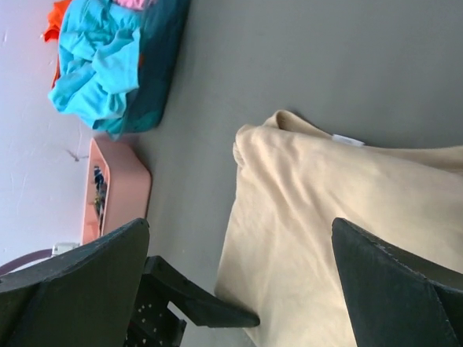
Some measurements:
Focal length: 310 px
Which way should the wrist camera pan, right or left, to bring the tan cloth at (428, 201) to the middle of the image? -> right
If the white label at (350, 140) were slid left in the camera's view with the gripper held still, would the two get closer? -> yes
